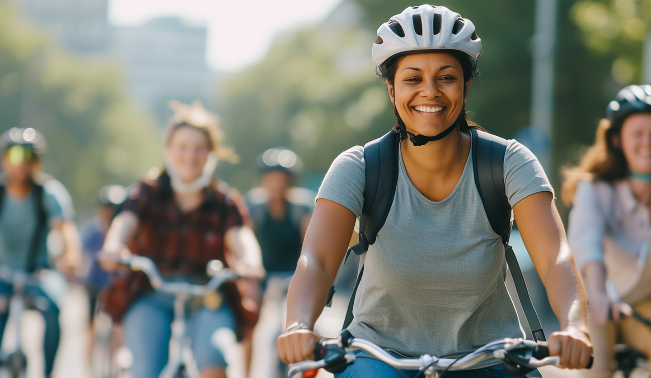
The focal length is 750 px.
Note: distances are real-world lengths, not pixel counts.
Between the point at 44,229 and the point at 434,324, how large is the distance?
479 centimetres

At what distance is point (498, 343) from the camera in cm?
228

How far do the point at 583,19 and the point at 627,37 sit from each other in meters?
0.87

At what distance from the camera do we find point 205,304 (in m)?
4.62

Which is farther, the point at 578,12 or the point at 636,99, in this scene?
the point at 578,12

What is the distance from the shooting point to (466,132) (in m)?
2.87

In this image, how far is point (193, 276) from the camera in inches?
194

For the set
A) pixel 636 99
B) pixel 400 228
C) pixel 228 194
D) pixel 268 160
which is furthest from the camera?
pixel 268 160

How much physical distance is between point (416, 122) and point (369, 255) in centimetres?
51

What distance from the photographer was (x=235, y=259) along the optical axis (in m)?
5.23

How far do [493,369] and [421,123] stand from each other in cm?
90

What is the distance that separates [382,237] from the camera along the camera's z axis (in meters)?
2.64

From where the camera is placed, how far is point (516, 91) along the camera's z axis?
20.4 m

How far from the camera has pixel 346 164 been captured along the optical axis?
267 centimetres

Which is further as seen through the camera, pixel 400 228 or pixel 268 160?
pixel 268 160

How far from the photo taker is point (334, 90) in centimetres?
2947

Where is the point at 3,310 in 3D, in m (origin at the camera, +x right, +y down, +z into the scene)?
(-2.61, 0.99, 6.06)

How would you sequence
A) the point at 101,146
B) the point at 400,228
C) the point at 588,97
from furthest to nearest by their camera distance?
the point at 101,146, the point at 588,97, the point at 400,228

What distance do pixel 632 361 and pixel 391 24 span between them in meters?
2.57

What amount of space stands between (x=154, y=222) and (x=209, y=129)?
74 cm

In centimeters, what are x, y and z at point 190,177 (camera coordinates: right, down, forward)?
(-90, -7, 496)

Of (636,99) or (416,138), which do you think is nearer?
(416,138)

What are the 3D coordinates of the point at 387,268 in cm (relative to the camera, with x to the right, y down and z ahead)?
(22, 28, 264)
